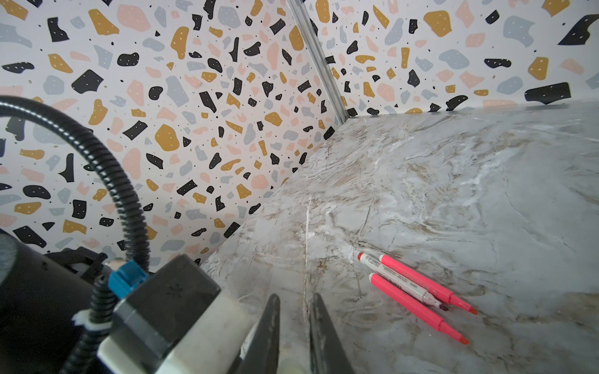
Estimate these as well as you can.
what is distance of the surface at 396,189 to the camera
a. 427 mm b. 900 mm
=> a
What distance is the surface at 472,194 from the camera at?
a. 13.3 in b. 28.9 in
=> a
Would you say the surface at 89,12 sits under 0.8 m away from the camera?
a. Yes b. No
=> a
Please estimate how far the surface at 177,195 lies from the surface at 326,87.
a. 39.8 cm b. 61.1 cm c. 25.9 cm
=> b
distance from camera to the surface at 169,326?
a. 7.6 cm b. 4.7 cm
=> a
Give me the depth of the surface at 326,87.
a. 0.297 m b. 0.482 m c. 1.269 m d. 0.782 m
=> d
